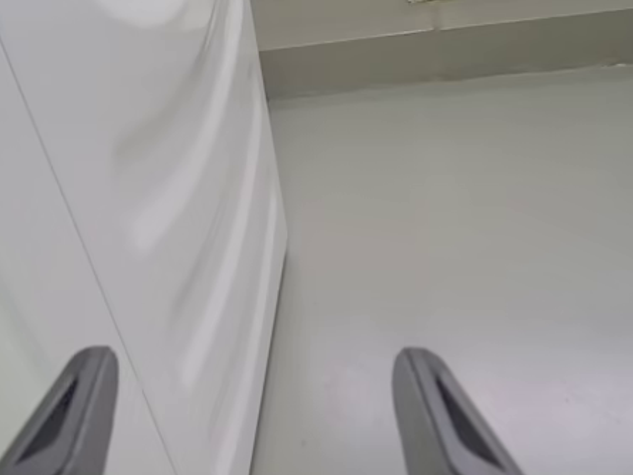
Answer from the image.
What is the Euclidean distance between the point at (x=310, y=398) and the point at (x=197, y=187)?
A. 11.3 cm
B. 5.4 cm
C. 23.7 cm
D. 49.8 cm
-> C.
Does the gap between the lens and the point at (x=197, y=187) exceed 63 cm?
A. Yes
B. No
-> B.
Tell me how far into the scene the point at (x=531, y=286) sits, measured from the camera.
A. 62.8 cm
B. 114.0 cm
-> A.
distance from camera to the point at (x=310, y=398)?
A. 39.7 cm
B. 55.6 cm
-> B.
